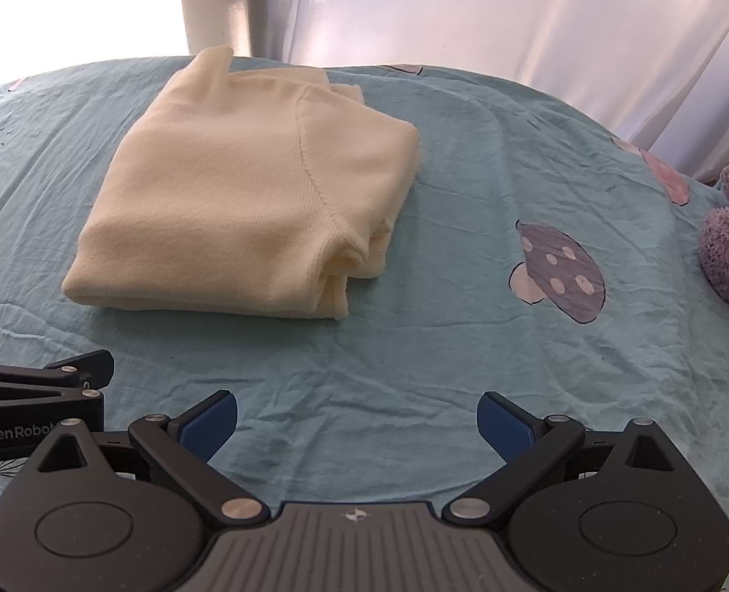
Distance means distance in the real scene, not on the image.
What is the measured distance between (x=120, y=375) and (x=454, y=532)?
22.6cm

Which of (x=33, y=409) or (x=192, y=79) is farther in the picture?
(x=192, y=79)

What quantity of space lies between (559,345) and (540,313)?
27 millimetres

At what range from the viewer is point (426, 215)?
28.6cm

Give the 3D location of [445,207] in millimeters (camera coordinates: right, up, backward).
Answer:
(63, 69, -293)

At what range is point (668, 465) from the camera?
0.201 feet

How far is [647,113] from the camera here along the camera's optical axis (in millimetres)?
443

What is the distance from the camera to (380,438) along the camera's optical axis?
0.204 metres

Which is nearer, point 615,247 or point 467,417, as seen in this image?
point 467,417

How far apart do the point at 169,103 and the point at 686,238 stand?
0.538 meters

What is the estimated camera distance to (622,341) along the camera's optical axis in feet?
0.823

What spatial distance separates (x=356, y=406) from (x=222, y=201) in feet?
0.466

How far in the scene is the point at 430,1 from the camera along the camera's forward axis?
38.6 cm

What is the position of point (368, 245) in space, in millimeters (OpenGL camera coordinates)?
(3, 30, -233)

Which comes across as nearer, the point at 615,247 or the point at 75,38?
the point at 615,247

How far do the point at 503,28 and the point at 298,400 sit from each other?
0.510 metres

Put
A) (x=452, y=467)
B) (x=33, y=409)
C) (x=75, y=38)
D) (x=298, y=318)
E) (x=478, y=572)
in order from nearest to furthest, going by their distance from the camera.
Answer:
(x=478, y=572) < (x=33, y=409) < (x=452, y=467) < (x=298, y=318) < (x=75, y=38)

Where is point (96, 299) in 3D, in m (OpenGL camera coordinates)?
(-0.171, -0.001, -0.205)

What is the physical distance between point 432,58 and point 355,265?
0.419 m

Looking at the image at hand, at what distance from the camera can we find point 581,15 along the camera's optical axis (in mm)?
346

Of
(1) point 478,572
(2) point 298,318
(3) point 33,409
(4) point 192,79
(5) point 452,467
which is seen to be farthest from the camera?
(4) point 192,79

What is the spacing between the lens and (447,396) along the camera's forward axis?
8.63 inches

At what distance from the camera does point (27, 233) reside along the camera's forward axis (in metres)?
0.247
